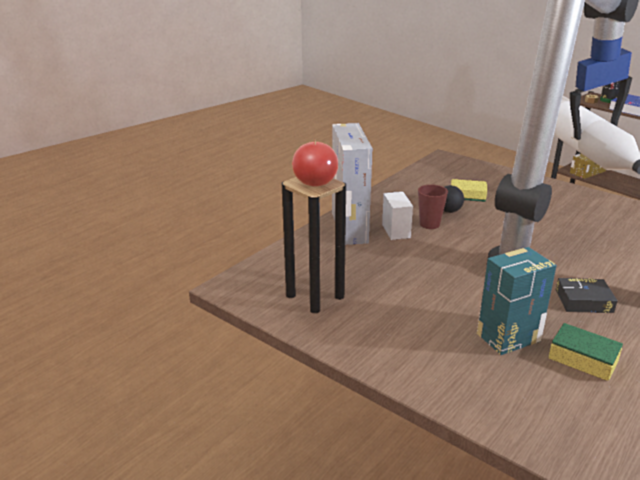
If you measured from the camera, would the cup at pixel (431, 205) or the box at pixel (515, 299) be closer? the box
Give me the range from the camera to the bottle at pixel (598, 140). Somewhere near 1.4 meters.
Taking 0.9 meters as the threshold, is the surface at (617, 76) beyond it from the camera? yes
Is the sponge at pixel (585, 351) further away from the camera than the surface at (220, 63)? no
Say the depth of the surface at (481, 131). Estimated at 4.3 meters.
